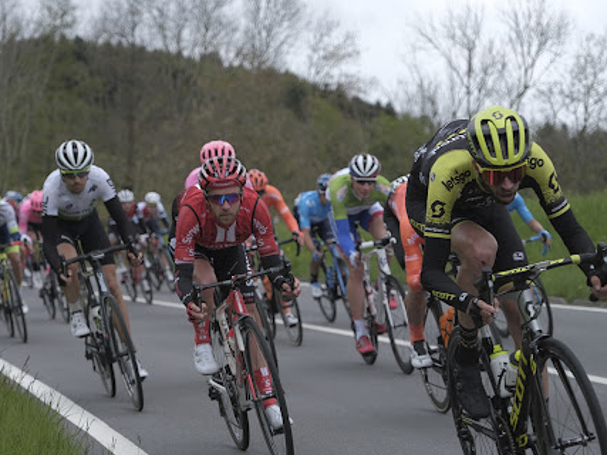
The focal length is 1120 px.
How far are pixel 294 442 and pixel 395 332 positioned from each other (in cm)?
316

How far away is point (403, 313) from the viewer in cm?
969

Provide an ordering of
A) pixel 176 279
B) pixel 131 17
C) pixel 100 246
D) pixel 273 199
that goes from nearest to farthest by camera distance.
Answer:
pixel 176 279
pixel 100 246
pixel 273 199
pixel 131 17

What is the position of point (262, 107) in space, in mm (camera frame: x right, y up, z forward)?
(-1428, 4151, 38898)

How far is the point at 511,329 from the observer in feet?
21.0

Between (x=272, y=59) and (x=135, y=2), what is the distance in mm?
10821

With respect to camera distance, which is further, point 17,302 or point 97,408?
point 17,302

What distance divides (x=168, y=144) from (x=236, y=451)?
37.9m

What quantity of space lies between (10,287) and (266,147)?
79.9 feet

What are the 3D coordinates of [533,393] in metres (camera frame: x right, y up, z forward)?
(0.96, -0.69, 4.73)

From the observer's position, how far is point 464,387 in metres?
5.51

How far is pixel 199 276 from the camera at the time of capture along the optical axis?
24.8 feet

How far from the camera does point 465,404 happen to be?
551 centimetres

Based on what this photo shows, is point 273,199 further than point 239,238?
Yes

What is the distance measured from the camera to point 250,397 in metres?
6.44

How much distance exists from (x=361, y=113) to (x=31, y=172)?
61.7ft

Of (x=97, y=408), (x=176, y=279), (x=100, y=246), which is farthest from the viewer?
(x=100, y=246)

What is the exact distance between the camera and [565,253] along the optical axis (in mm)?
20085

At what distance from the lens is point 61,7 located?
57.0m

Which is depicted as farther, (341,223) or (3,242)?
(3,242)

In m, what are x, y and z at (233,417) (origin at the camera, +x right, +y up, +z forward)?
(-0.44, -1.19, 6.99)

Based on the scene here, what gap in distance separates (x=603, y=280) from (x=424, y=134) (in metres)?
37.3

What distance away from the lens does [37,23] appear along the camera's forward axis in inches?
2242
